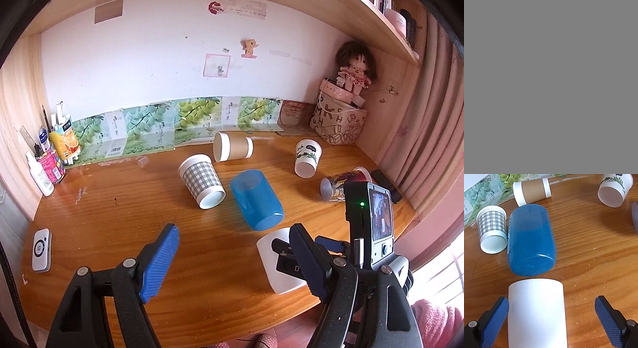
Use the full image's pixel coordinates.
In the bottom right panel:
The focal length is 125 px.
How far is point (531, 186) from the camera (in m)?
0.243
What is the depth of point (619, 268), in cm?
15.5
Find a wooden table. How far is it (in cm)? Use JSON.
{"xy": [621, 266], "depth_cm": 15.5}
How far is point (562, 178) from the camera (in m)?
0.332
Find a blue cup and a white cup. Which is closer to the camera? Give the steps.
Blue cup: pixel (530, 240), depth ≈ 15.3 cm
White cup: pixel (537, 325), depth ≈ 10.4 cm
Depths: 10.4 < 15.3
Closer: white cup
